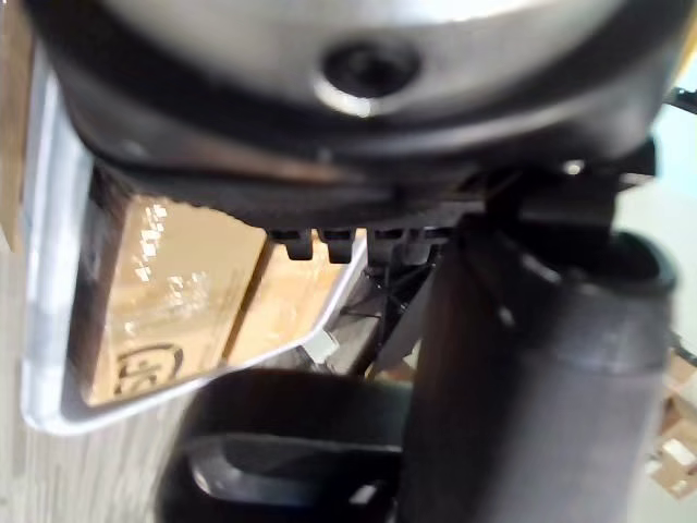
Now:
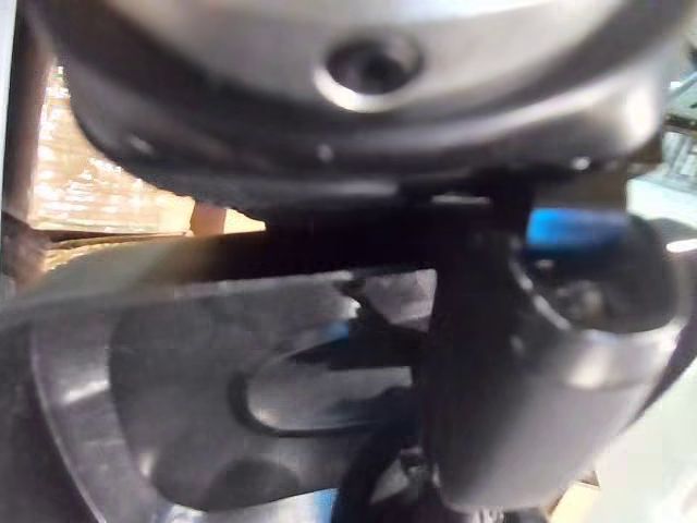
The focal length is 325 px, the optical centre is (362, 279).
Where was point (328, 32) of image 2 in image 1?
moved
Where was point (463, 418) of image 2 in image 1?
on the gripper
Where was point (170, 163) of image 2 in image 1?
on the gripper
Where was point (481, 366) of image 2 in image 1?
on the gripper
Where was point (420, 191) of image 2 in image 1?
on the gripper
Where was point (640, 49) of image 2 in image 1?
on the gripper
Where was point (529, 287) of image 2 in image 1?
moved
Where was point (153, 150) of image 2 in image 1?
on the gripper
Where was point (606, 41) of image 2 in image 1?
on the gripper
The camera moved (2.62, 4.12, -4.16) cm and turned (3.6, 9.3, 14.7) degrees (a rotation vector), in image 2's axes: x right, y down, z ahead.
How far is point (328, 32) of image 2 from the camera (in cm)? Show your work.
In image 1: it moved, so can't triangulate
Estimated depth ≈ 4.1 cm
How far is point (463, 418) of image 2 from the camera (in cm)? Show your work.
In image 1: it moves with the camera, so can't triangulate
Estimated depth ≈ 6.1 cm
